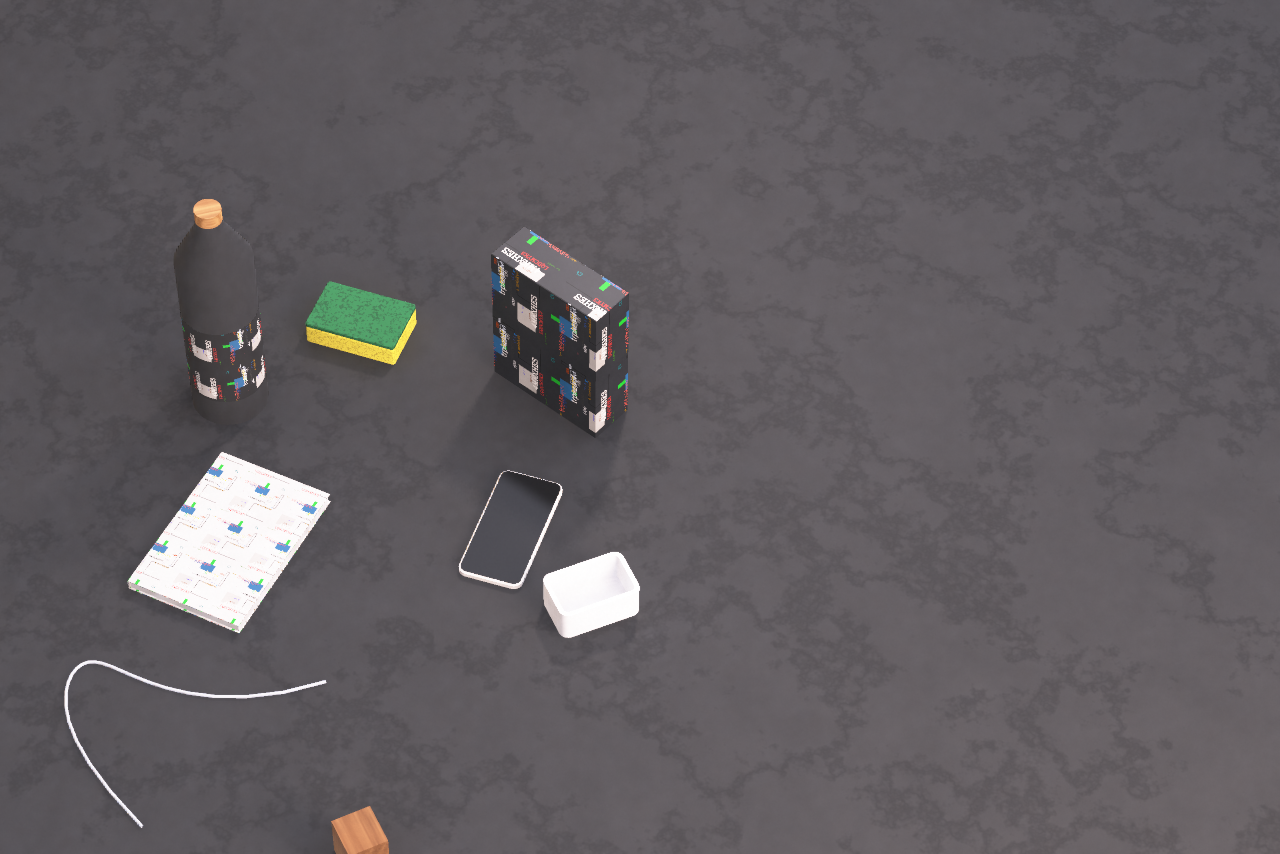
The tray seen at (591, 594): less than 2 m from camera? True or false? False
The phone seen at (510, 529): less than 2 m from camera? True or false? False
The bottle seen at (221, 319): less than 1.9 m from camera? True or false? False
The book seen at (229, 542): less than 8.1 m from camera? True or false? True
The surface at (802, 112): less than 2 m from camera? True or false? False
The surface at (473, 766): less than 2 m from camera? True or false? False
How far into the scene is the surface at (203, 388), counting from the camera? Approximately 3.78 m
